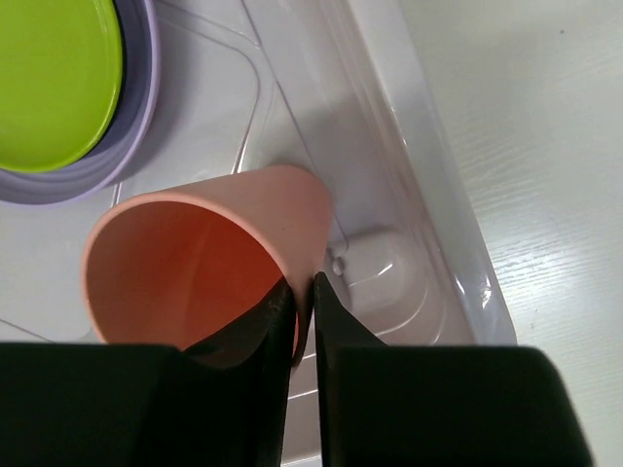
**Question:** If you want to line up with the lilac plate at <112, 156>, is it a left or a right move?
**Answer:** left

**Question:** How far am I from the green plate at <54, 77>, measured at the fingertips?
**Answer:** 20.7 centimeters

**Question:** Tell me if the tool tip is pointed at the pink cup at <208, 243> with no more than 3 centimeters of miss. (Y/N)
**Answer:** N

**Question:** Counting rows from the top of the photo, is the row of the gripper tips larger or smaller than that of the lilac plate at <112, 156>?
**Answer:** larger

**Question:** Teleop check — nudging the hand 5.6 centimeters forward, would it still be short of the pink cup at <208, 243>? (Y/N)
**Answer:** N

